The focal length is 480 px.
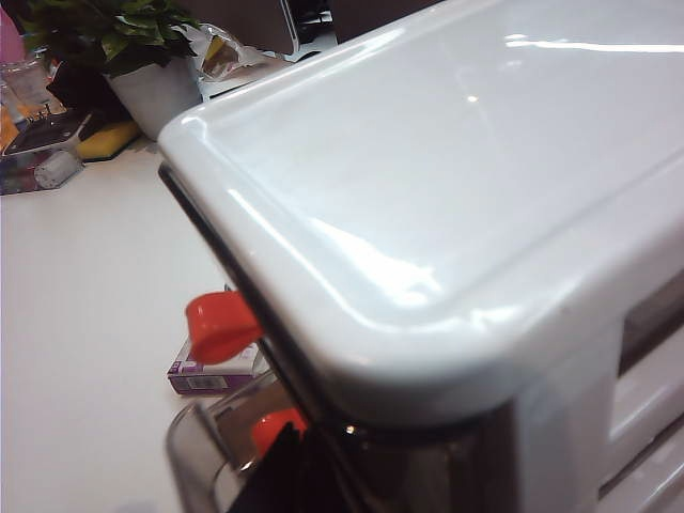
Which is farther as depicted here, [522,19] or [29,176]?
[29,176]

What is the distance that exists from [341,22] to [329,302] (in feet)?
2.884

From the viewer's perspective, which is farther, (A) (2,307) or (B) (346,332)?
(A) (2,307)

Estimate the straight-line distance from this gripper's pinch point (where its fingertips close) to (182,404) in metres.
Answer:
0.328

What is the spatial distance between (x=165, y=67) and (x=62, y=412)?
1.940 ft

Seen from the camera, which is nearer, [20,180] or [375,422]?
[375,422]

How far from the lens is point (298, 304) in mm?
78

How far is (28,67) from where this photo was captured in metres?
1.123

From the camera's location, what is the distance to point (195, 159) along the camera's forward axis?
122 millimetres

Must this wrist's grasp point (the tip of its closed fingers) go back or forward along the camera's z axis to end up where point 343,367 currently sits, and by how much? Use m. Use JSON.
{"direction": "back", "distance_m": 0.025}

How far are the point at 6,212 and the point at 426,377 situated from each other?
93.6 centimetres

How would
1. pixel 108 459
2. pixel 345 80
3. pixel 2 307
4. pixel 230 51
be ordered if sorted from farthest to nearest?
pixel 230 51 > pixel 2 307 > pixel 108 459 > pixel 345 80

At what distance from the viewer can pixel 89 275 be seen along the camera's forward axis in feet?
1.907

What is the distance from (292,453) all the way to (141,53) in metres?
0.821

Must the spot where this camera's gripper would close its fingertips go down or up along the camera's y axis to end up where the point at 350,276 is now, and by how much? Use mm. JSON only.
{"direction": "up", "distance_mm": 34}

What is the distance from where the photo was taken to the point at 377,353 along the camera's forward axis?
0.070 m

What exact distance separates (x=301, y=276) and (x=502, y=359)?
35 mm

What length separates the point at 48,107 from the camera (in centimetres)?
108.0

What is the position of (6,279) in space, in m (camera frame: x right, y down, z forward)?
(-0.436, 0.031, 0.623)

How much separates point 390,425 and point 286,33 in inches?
45.33

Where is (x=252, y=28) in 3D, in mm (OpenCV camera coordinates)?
(-234, -555, 1197)

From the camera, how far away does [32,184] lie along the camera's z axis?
0.846m

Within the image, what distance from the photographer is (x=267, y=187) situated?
0.106 meters

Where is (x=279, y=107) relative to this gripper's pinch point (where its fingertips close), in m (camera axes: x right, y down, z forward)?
(-0.011, -0.080, 0.045)

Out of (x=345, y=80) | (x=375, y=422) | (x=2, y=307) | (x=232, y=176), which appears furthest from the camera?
(x=2, y=307)

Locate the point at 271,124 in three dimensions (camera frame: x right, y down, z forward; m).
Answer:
(-0.021, -0.035, 0.132)

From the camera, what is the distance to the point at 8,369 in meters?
0.477
